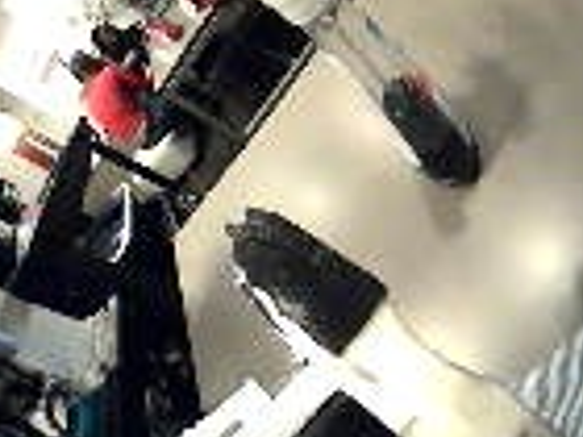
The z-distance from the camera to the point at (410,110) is 7.2 inches.
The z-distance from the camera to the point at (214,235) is 17.8 inches.
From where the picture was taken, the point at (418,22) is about 12.5 inches away.
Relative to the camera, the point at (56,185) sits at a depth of 27.9 inches.
